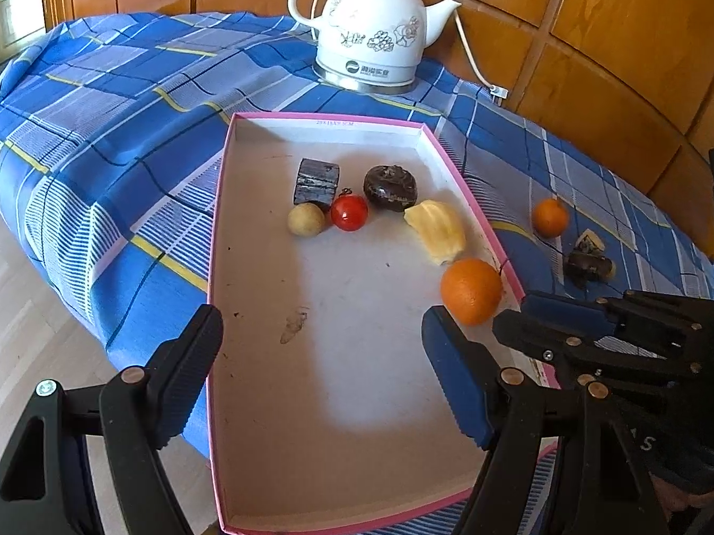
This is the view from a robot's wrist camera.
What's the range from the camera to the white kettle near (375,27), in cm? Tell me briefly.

Approximately 34.6 centimeters.

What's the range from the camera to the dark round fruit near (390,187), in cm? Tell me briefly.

Approximately 23.9 centimeters.

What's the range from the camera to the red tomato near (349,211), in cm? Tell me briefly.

Approximately 22.0 centimeters.

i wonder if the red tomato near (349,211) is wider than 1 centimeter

yes

